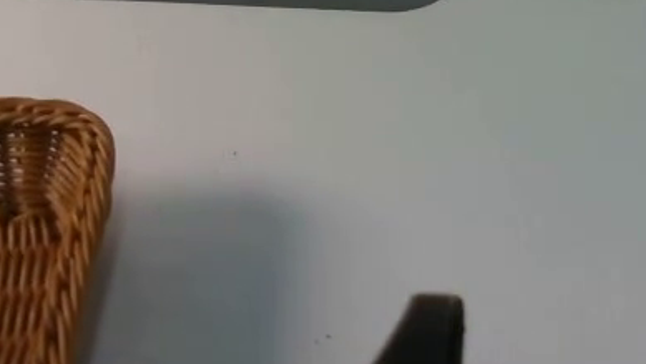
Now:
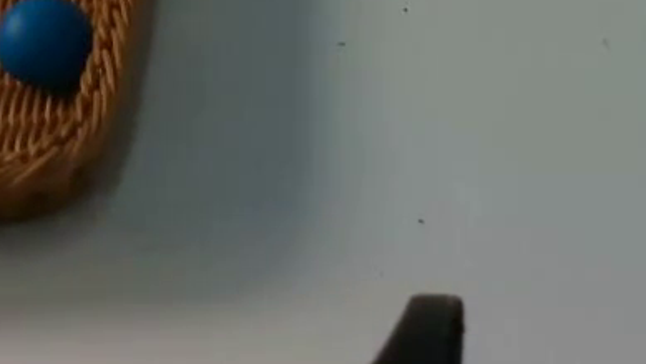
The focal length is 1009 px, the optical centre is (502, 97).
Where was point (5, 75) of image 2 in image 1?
out of view
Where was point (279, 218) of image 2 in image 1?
out of view
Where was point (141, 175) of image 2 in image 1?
out of view
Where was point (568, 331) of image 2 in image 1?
out of view
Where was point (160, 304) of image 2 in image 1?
out of view
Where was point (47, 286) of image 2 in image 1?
out of view
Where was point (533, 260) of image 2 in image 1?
out of view
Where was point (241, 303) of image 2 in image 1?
out of view
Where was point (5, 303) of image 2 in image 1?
out of view
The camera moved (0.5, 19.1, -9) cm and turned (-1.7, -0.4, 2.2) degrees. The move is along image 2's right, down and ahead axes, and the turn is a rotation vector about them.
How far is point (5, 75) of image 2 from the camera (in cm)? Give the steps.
Match in image 1: out of view, so can't triangulate
Depth by eye ≈ 50.8 cm
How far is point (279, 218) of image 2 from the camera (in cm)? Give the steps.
Match in image 1: out of view, so can't triangulate
Depth by eye ≈ 46.4 cm
